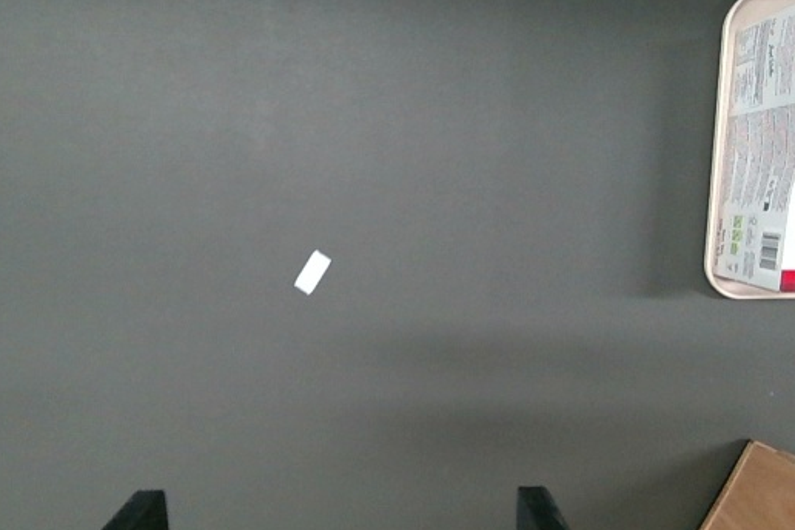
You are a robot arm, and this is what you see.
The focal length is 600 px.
Query: What lateral and vertical jog brings the TCP onto the line toward the box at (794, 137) (meters)? No need to be exact. Count right and up as positive.
Result: [+0.32, +0.12]
Query: Tool tip moves 0.2 meters along its heading. Still short of the box afterwards?
Result: Yep
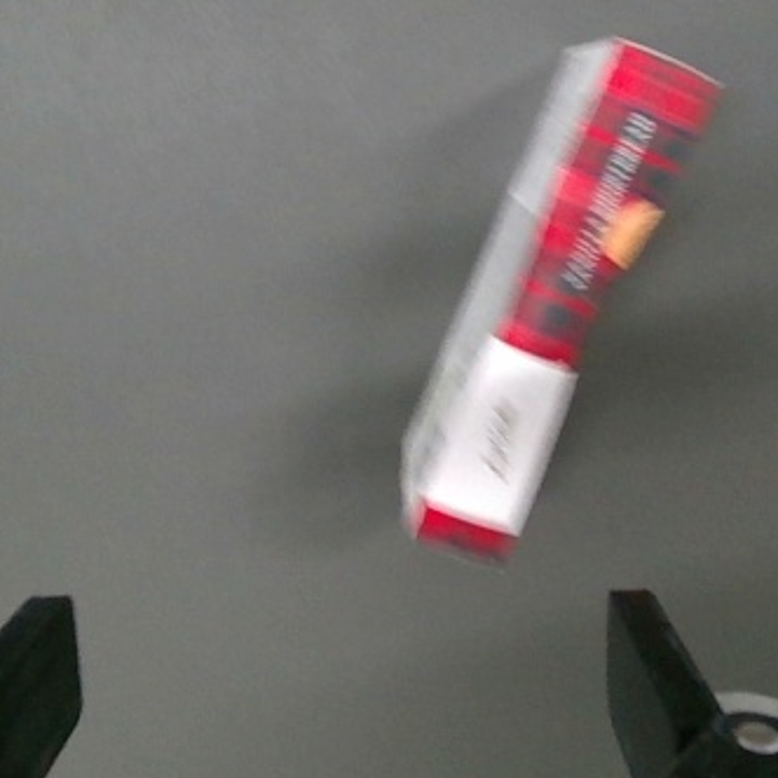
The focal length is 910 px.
Query: What lateral and vertical jog brings the TCP onto the line toward the box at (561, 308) (meters)? No need to be exact. Use signs: + is right and up.
Result: [+0.07, +0.02]
Query: Tool tip moves 0.24 meters along its heading. Still short of the box afterwards?
Result: Nope
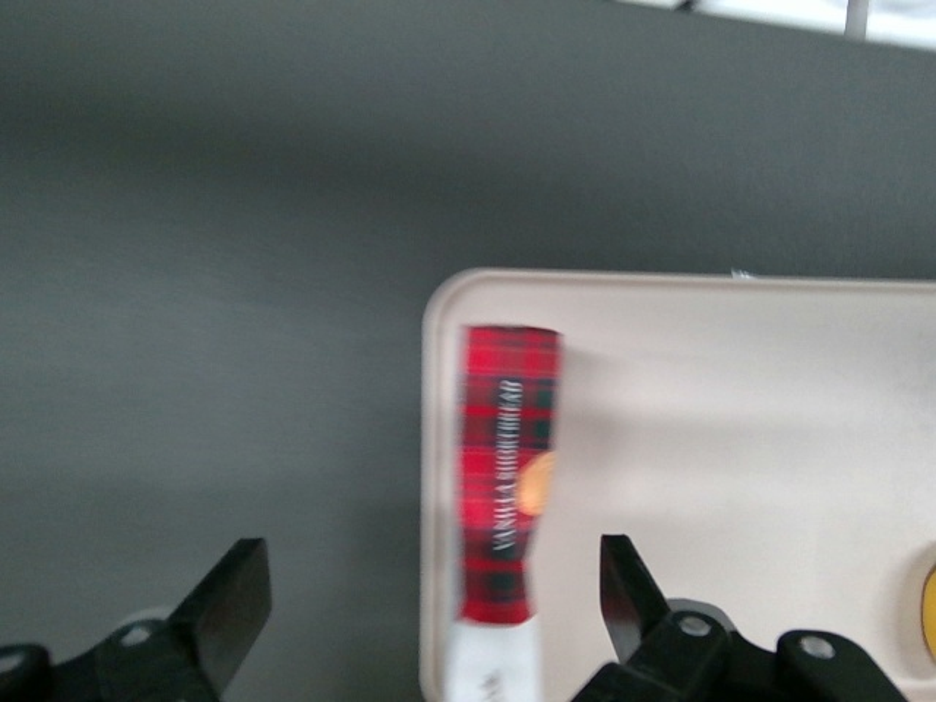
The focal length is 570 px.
Query: Tool tip moves 0.04 meters along its heading. Still short of the box at (506, 483) afterwards?
Result: Yep
